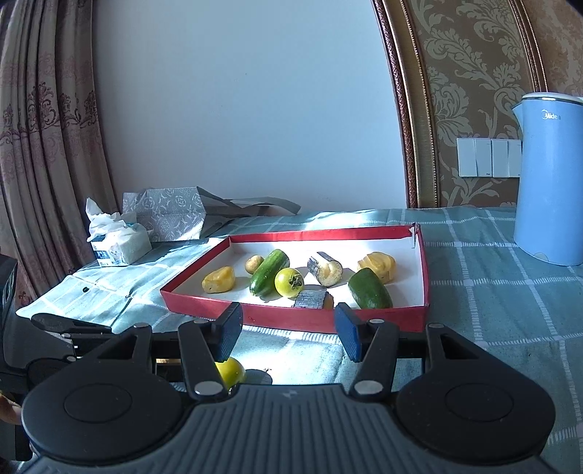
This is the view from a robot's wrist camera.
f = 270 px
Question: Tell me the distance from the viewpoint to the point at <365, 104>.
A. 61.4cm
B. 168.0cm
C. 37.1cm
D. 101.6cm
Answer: A

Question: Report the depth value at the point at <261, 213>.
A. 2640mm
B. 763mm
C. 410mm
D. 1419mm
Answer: B

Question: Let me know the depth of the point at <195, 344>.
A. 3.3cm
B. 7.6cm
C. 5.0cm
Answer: B

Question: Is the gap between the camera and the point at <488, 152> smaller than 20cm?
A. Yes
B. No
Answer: B

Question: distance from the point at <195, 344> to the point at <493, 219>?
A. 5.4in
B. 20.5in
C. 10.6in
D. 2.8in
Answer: B

